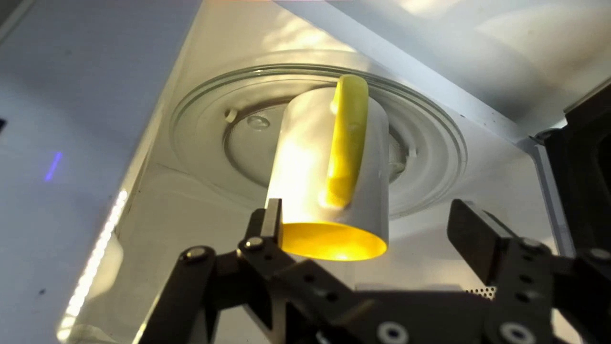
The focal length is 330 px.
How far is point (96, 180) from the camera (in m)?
0.106
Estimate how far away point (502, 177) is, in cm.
28.8
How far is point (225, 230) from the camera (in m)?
0.432
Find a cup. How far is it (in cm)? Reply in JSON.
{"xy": [310, 143], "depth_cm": 20.1}
